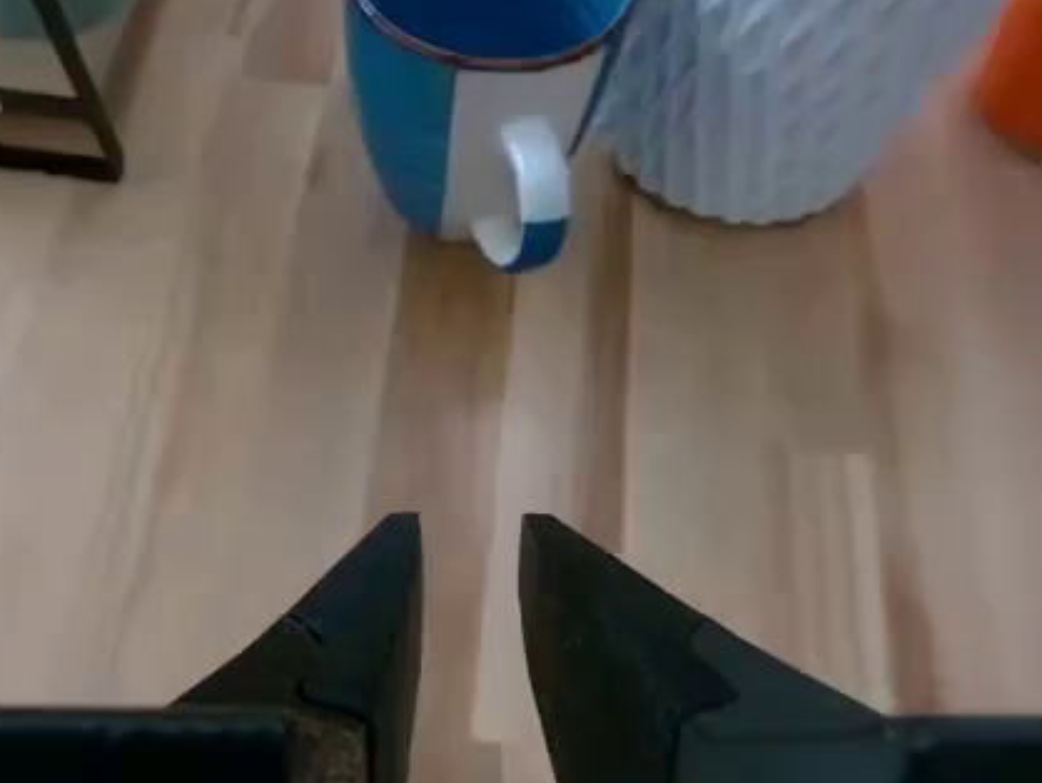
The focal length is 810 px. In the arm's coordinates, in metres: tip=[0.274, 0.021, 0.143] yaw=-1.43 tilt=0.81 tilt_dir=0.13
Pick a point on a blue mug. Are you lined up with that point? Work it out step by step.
Blue mug: at (482, 31)
Going straight down, the gripper lands at: (435, 695)
Offset right in the image ≈ 0.018 m
Offset up in the image ≈ 0.218 m
Image right, in the arm's axes = (cos(yaw), sin(yaw)) = (cos(-1.43), sin(-1.43)) = (0.140, -0.990)
Image up, in the arm's axes = (-sin(yaw), cos(yaw)) = (0.990, 0.140)
Move = offset right * image right + offset up * image up = 0.018 * (0.140, -0.990) + 0.218 * (0.990, 0.140) = (0.218, 0.013) m
New position = tip + move = (0.274, 0.021) + (0.218, 0.013) = (0.492, 0.034) m
Distance to move = sqrt(0.218^2 + 0.013^2) = 0.218 m
Lined up (within 0.02 m)? 0.218 >= 0.02, so no
